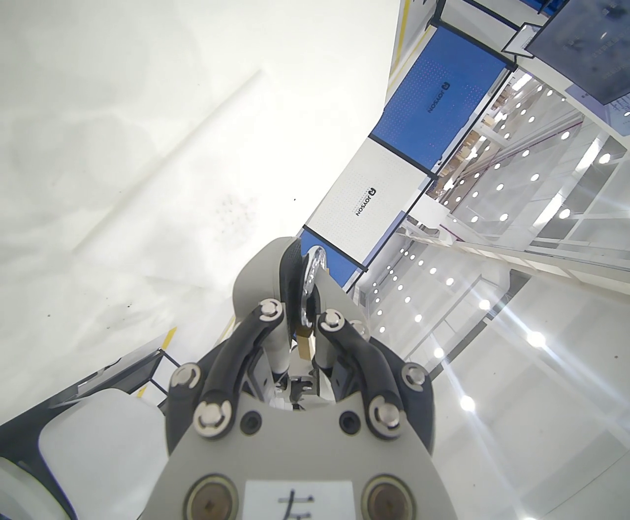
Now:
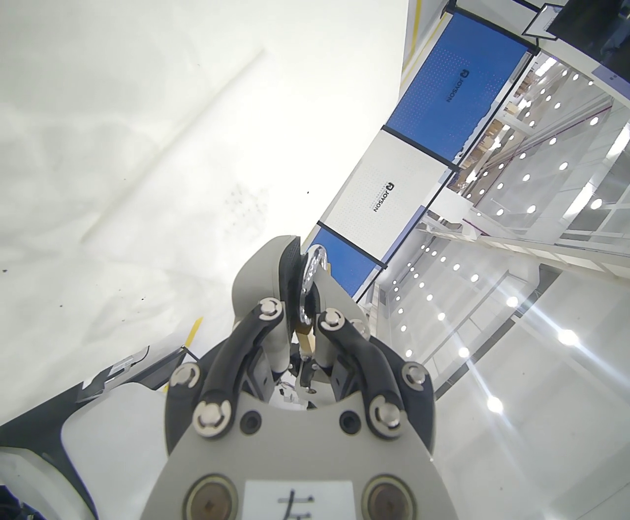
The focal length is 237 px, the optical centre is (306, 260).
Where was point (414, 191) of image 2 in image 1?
[395, 197]
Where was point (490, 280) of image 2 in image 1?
[464, 284]
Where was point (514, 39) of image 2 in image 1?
[494, 55]
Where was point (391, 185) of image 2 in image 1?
[373, 190]
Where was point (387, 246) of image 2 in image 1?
[368, 249]
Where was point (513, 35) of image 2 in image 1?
[493, 51]
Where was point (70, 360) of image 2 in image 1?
[54, 368]
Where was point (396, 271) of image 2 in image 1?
[376, 274]
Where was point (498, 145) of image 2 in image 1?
[474, 155]
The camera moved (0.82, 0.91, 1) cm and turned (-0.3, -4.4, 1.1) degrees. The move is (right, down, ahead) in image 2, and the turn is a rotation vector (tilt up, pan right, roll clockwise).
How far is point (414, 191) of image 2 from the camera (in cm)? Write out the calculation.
Same point in image 1: (395, 197)
Lens distortion: small
With the camera's turn undone = (395, 197) rotated by (0.3, 4.4, -1.1) degrees = (415, 192)
Disparity in x = 415 − 414 = 1 px, too small to triangulate
Depth ≈ 278.5 cm
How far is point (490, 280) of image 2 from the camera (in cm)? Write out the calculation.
Same point in image 1: (464, 284)
Lens distortion: small
With the camera's turn undone = (464, 284) rotated by (0.3, 4.4, -1.1) degrees = (492, 281)
Disparity in x = 492 − 490 = 2 px, too small to triangulate
Depth ≈ 857.0 cm
